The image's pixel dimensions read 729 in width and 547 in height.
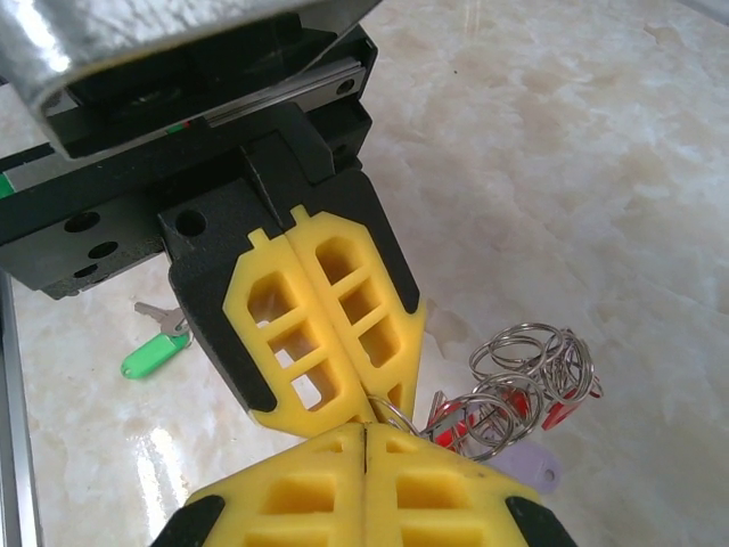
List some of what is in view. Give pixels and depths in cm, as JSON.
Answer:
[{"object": "lilac tag", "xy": [530, 467], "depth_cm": 25.8}]

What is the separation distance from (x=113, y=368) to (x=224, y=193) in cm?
27.1

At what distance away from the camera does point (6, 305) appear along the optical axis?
0.351 meters

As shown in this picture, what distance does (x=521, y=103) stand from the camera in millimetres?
416

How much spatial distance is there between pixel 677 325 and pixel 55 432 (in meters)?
0.418

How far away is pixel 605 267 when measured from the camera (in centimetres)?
32.0

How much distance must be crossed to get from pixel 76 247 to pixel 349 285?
0.199 ft

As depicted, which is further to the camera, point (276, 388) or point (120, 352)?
point (120, 352)

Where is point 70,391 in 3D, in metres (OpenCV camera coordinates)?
(-0.205, 0.079, 0.309)

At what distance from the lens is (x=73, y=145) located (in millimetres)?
65

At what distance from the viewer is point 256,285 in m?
0.102

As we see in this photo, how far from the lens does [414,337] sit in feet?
0.385

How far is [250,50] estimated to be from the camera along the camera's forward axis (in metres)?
0.071

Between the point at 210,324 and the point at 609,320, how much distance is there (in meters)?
0.284

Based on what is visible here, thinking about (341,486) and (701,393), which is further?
(701,393)

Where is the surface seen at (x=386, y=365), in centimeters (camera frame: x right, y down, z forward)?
(0.6, 2.2, 11.3)

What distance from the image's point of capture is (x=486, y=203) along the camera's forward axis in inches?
14.14

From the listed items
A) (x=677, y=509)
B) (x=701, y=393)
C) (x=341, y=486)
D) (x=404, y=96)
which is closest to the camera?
(x=341, y=486)
